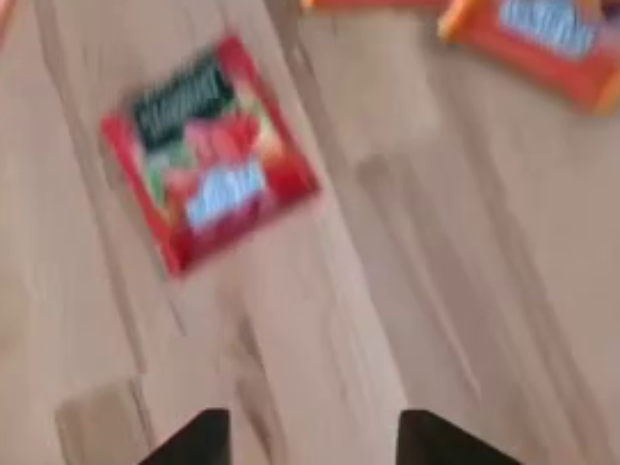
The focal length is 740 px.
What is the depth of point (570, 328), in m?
0.23
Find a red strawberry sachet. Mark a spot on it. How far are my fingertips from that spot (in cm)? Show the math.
Where the fingertips would meet: pixel (328, 436), depth ≈ 10.9 cm
Red strawberry sachet: pixel (200, 138), depth ≈ 28.4 cm
Forward = object depth - fingertip depth = 28.4 - 10.9 = 17.5 cm
Right of the fingertips ≈ -3.2 cm
Down from the fingertips ≈ -8.4 cm
Total distance = √(forward² + right² + down²) = √(17.5² + (-3.2)² + (-8.4)²) = 19.7 cm
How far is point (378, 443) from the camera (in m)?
0.24
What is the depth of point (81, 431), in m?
0.28
